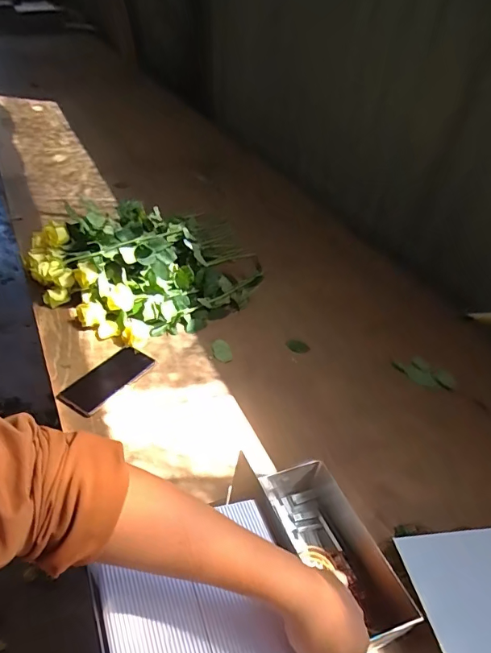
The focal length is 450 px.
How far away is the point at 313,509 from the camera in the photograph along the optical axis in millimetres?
585

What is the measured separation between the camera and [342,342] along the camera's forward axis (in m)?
0.916

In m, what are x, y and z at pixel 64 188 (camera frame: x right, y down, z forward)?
(-0.571, -0.423, 1.440)

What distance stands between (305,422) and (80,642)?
938 mm

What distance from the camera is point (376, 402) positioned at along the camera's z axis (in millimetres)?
783

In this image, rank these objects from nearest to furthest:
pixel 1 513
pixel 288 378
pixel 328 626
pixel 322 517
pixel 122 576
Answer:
pixel 1 513 < pixel 328 626 < pixel 122 576 < pixel 322 517 < pixel 288 378

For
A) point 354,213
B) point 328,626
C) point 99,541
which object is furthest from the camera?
point 354,213

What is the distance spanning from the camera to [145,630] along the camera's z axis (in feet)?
1.095

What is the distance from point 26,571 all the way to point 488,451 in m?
1.198

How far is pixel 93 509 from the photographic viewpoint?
0.251 metres

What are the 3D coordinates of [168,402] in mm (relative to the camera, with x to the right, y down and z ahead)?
(-131, 129, 737)

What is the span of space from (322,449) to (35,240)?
2.436ft

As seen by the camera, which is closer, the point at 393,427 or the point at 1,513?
the point at 1,513

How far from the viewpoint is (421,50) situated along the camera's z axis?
1610 mm

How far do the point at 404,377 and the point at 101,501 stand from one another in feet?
2.317

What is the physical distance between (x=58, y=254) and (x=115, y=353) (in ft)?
0.952

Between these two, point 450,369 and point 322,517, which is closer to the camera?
point 322,517

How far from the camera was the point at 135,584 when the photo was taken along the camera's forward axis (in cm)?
35.5

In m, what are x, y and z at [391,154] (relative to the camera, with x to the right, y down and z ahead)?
(0.425, -0.498, 1.439)

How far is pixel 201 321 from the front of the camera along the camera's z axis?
3.039 feet

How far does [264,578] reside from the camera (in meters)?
0.285

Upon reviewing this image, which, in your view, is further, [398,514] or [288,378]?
[288,378]

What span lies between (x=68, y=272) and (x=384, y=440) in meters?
0.671
